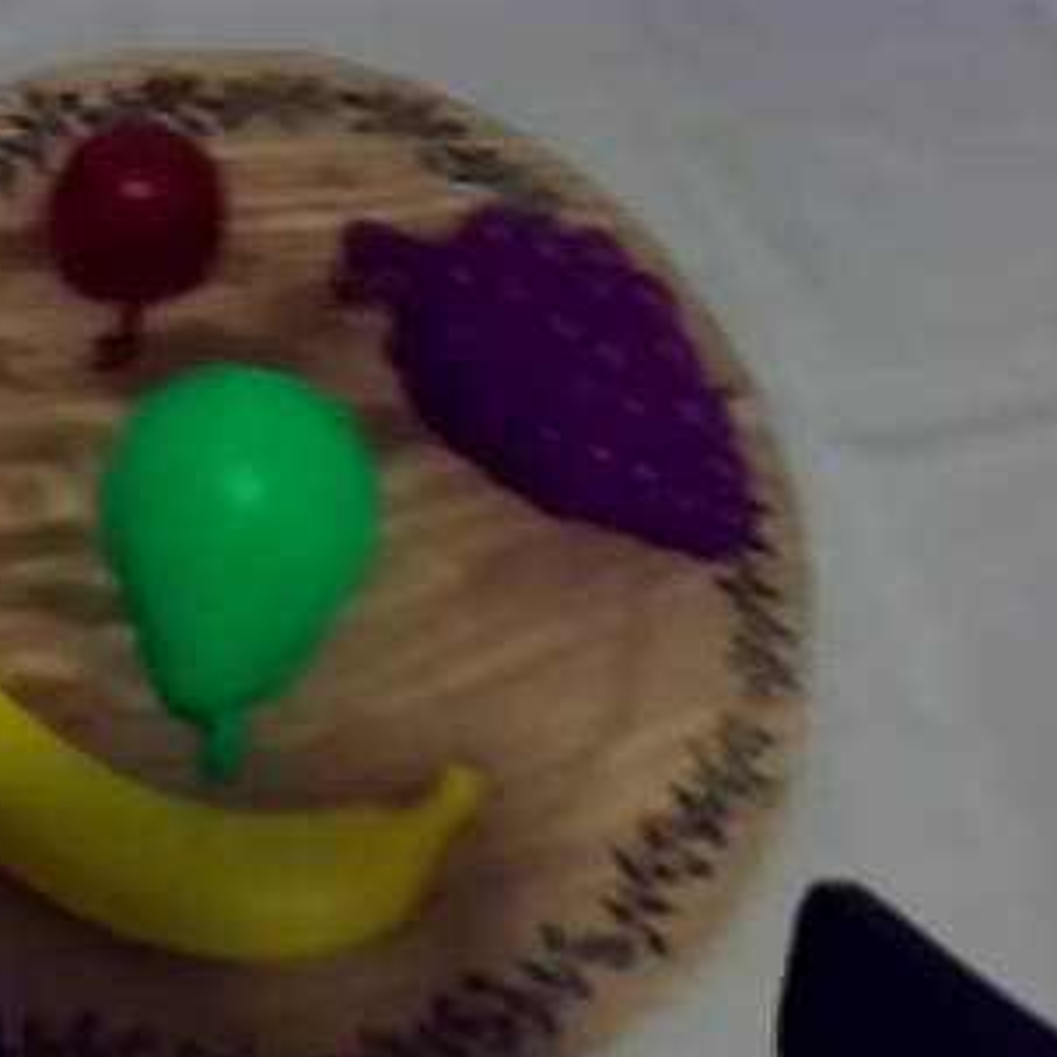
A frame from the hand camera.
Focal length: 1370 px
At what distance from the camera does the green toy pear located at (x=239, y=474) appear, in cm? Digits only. 29.3
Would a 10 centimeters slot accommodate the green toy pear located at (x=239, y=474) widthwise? yes
